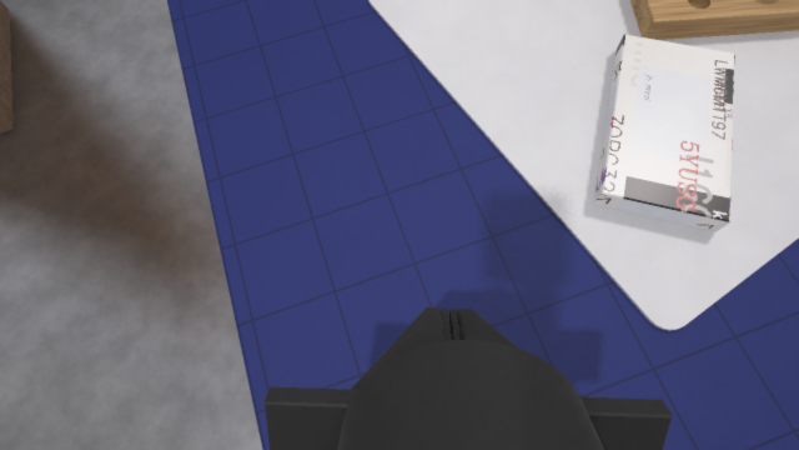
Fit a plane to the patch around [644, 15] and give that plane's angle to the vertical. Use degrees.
1
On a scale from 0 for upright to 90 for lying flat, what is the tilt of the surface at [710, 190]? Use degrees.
90
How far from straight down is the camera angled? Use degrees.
23
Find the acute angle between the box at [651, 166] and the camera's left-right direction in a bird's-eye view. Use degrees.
74
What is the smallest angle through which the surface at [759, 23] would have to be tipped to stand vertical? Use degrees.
0
